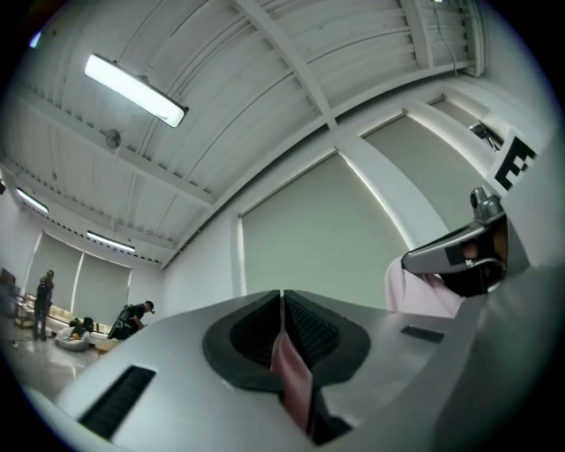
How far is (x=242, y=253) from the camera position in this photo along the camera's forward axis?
1615mm

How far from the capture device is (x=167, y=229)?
7.485 ft

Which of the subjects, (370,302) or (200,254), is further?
(200,254)

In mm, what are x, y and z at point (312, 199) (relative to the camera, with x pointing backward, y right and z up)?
(-1300, 311, 261)

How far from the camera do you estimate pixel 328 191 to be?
1.221 metres

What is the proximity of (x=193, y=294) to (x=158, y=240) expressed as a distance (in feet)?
5.570

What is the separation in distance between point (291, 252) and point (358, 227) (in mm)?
621

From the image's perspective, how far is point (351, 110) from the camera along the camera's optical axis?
1.144m

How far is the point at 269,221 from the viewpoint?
5.082 ft

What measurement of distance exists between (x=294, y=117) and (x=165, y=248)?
3.523m

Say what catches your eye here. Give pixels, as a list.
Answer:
- lit tube lamp (137, 90)

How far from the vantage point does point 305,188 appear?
140.9 cm

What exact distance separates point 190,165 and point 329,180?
1.673 m

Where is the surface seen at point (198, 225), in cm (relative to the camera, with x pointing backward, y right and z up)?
(-212.0, -145.0, 0.7)

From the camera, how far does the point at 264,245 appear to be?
4.785 feet

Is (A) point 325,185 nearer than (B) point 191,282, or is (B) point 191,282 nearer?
(A) point 325,185

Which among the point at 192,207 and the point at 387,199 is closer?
the point at 387,199

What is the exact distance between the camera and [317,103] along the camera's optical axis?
99.0 centimetres
